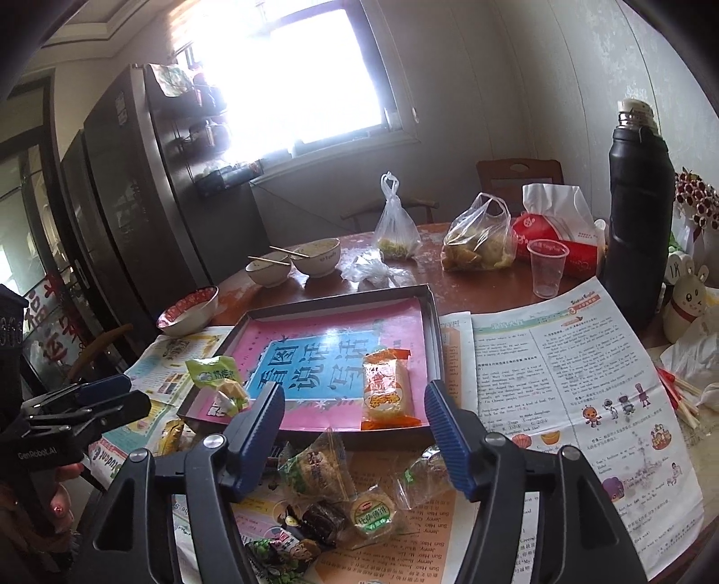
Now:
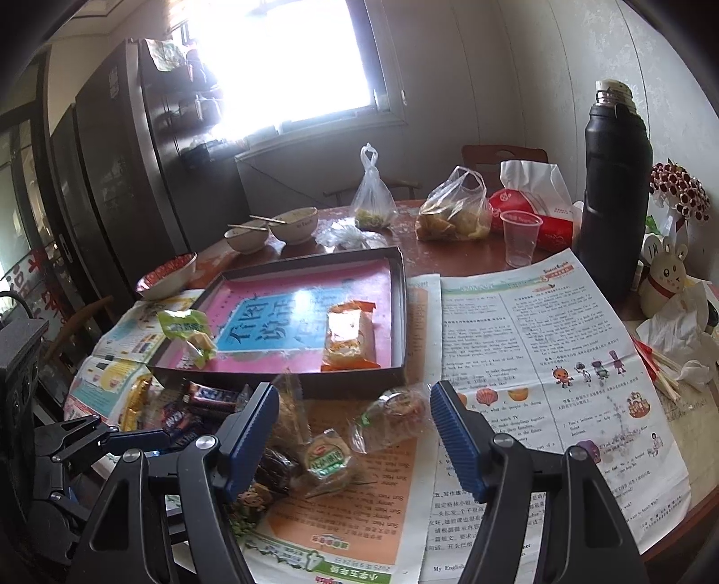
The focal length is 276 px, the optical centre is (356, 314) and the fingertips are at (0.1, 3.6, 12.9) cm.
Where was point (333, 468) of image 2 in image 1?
[379, 523]
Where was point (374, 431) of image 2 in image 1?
[417, 486]
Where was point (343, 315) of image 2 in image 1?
[380, 366]
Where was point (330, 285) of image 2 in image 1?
[361, 327]
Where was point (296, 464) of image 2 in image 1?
[343, 520]
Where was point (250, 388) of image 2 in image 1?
[291, 444]
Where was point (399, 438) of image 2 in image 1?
[441, 491]
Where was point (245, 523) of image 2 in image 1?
[294, 573]
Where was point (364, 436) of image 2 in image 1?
[408, 492]
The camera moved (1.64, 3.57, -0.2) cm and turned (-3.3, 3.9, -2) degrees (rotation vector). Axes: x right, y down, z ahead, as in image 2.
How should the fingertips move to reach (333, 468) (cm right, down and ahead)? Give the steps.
In image 1: (379, 523)
Lens distortion: too large to triangulate
Estimated depth ≈ 16.6 cm
Right of the camera ≈ -1.6 cm
Down from the camera ≈ 10.5 cm
From the fingertips = (right, down, depth) - fingertips = (-1.6, 10.5, 16.6) - (0.1, 3.6, 12.9) = (-1.7, 6.9, 3.7) cm
Would the fingertips close on that exact spot? no
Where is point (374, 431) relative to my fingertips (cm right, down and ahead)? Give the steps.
In image 1: (417, 486)
Lens distortion: too large to triangulate
Estimated depth ≈ 18.1 cm
Right of the camera ≈ 1.2 cm
Down from the camera ≈ 8.2 cm
From the fingertips = (right, down, depth) - fingertips = (1.2, 8.2, 18.1) - (0.1, 3.6, 12.9) = (1.1, 4.6, 5.2) cm
Would the fingertips close on that exact spot? no
